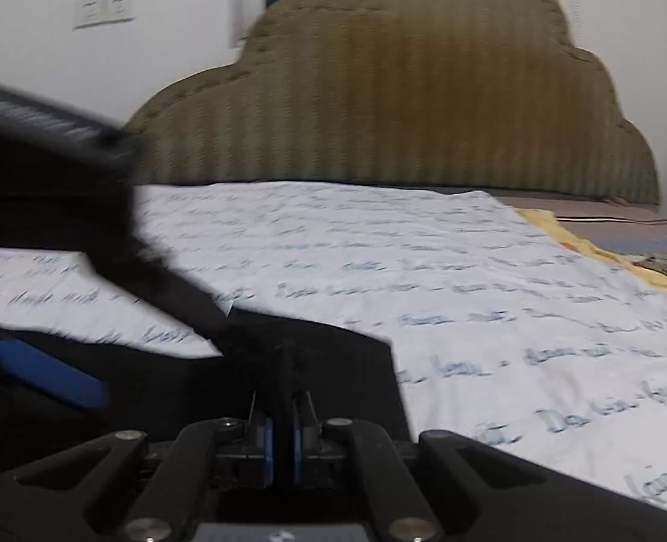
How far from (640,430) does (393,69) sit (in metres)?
1.127

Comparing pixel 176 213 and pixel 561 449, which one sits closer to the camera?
pixel 561 449

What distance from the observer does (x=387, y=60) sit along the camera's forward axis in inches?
44.30

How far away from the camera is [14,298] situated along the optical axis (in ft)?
1.109

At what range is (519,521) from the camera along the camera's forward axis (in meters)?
0.055

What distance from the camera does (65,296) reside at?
0.348 m

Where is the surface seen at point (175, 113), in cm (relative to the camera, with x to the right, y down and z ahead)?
(-39.4, -41.0, 104.8)

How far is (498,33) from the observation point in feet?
3.844

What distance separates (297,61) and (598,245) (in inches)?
32.93

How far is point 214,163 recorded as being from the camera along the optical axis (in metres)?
1.106

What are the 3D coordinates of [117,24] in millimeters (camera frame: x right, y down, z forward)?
(-567, -689, 986)

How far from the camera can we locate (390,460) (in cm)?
7.8

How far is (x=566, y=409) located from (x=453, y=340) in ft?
0.328

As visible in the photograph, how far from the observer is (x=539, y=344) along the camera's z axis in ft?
1.015

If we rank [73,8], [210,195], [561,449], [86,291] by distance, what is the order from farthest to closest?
[73,8] → [210,195] → [86,291] → [561,449]

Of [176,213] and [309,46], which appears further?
[309,46]

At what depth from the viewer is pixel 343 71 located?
3.642ft

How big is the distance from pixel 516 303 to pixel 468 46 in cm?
106.3

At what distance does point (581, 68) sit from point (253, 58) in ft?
3.575

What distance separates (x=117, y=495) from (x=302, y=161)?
3.759ft

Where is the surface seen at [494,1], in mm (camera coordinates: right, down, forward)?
(515, -841, 1151)

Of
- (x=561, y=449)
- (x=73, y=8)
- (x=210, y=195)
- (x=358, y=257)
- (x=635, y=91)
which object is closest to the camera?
(x=561, y=449)

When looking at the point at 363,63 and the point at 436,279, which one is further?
the point at 363,63
